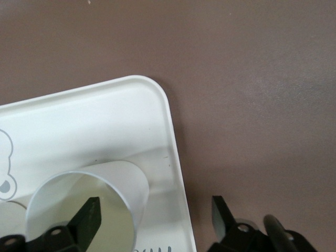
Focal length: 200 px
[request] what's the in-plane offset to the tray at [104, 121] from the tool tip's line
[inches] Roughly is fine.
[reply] left 2 and up 2
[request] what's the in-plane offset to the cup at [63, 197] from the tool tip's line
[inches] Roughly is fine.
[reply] left 3 and up 0
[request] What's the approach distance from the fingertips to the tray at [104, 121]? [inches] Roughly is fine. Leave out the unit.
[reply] 2
